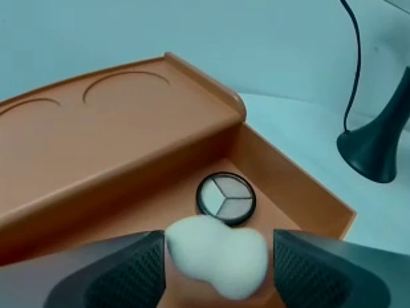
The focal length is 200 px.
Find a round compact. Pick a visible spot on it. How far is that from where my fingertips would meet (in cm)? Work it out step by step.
Where the fingertips would meet: pixel (237, 227), depth ≈ 11.0 cm
Round compact: pixel (227, 195), depth ≈ 16.0 cm
Forward = object depth − fingertip depth = 16.0 − 11.0 = 5.0 cm
Right of the fingertips ≈ -0.5 cm
Down from the fingertips ≈ -0.4 cm
Distance = √(forward² + right² + down²) = √(5.0² + (-0.5)² + (-0.4)²) = 5.0 cm
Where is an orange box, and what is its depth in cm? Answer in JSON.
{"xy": [319, 195], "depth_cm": 13.8}
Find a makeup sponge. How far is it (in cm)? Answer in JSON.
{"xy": [218, 257], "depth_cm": 8.7}
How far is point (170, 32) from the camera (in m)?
0.29
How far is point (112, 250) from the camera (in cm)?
6.3
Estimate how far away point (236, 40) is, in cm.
29.4
